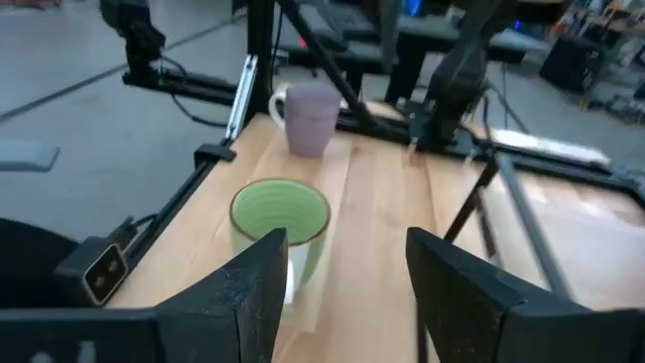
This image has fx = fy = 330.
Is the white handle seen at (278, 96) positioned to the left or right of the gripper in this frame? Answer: Left!
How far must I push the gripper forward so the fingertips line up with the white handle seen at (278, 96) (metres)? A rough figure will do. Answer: That'd be 0.44 metres.
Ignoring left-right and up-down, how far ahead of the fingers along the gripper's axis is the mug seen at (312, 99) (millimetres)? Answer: Close to 412 millimetres.
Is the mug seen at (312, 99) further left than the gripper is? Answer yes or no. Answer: Yes
